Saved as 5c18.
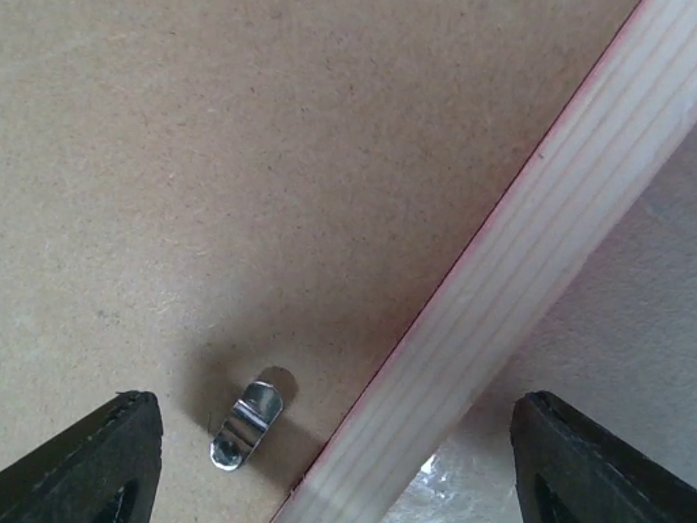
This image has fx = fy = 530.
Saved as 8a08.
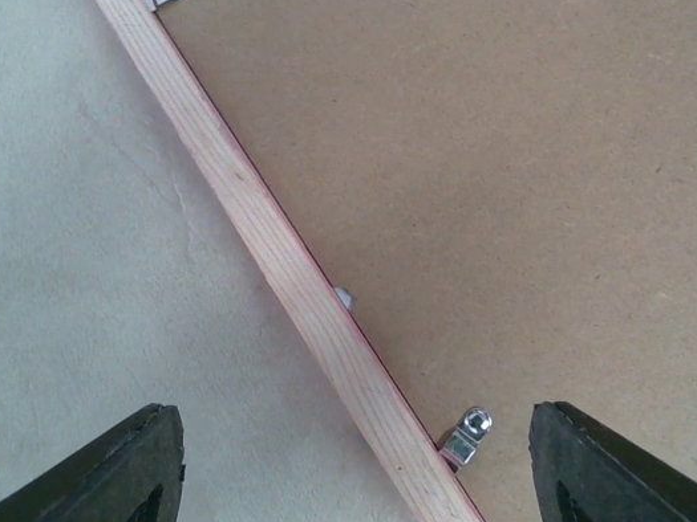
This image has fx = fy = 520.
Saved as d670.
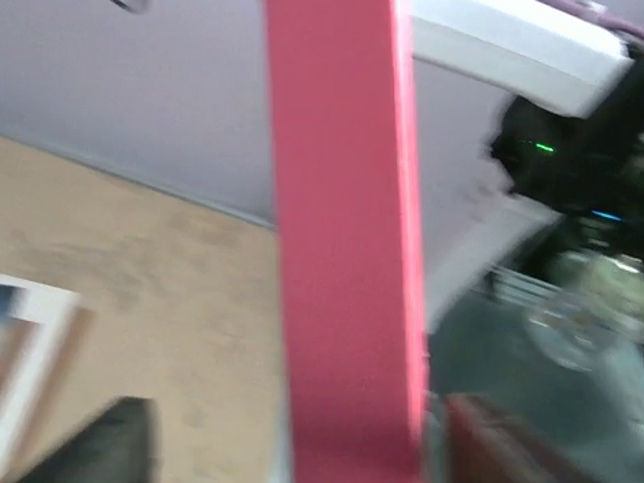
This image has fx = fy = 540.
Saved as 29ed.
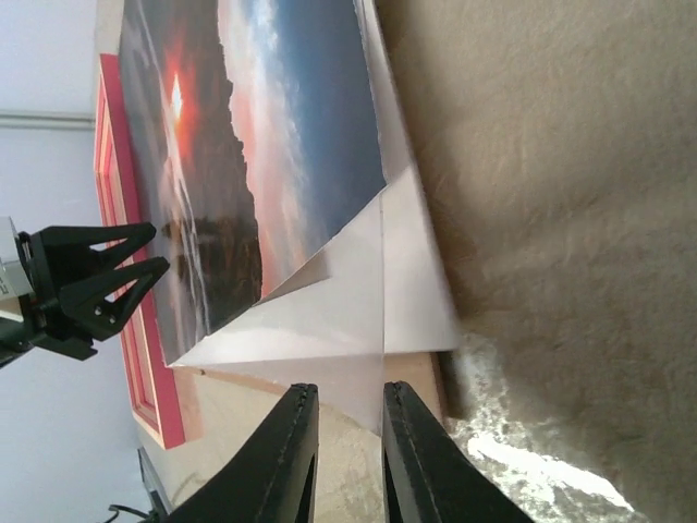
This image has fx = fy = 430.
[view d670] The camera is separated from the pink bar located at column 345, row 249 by 8 centimeters.
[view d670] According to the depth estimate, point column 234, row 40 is 71 centimeters from the camera.
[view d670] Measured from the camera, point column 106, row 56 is 72 centimeters away.
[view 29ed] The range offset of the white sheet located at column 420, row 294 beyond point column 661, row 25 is 5 centimeters.
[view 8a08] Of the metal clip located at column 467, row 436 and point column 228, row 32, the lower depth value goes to the metal clip located at column 467, row 436.
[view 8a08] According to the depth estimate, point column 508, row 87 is 17 centimeters from the camera.
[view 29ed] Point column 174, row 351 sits 37 centimeters from the camera.
